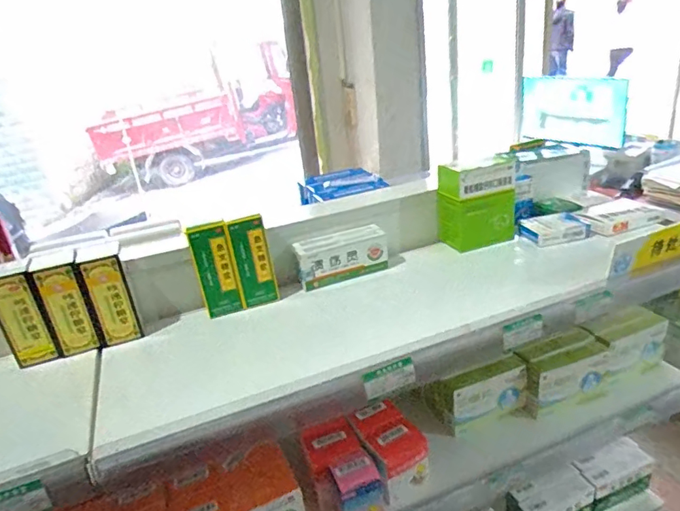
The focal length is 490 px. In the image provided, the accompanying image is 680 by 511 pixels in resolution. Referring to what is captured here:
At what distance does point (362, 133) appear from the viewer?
2.13m

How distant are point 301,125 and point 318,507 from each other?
78.04 inches

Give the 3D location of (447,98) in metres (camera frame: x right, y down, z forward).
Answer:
(0.556, -0.812, 2.560)

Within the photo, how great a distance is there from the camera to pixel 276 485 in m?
0.59

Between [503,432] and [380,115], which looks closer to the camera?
[503,432]

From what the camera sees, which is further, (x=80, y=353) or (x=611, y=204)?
(x=611, y=204)

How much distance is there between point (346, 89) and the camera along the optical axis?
2.23 metres

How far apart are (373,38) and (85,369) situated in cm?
180.8

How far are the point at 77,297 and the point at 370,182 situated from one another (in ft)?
1.76

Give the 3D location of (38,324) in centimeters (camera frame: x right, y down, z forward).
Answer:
(-36.5, 8.4, 60.0)

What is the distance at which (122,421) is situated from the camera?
60.8 cm

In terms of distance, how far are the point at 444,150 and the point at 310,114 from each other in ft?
2.50

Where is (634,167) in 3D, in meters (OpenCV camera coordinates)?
(1.202, -0.358, 2.019)

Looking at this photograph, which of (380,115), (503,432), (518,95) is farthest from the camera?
(518,95)

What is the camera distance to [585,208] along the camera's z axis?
0.88 m

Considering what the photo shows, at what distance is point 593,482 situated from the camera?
90.1 cm

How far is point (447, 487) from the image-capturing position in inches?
26.72

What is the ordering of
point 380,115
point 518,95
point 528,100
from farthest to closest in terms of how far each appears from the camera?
point 518,95
point 528,100
point 380,115

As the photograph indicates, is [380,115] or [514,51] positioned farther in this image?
[514,51]

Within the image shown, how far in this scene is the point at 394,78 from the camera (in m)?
1.99

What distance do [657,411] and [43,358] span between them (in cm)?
87.9

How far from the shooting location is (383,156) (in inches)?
83.30

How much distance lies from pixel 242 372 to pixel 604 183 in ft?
6.14
